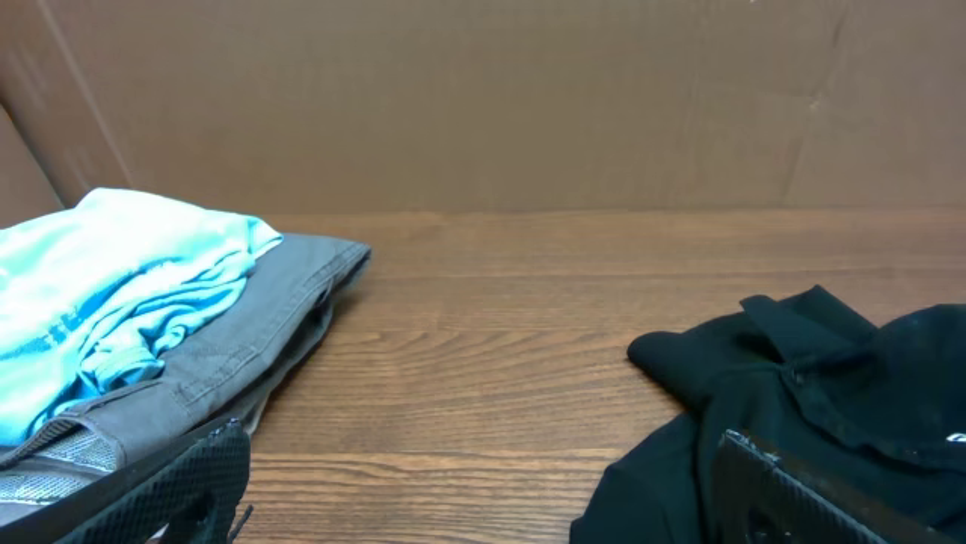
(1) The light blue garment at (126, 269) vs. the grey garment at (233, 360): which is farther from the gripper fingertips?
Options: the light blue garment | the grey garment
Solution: the light blue garment
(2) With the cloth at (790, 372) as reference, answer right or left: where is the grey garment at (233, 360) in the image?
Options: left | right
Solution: left
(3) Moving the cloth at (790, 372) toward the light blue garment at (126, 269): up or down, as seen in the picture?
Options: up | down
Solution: up
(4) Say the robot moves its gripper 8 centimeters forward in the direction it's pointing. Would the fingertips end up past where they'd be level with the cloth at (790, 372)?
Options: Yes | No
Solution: No
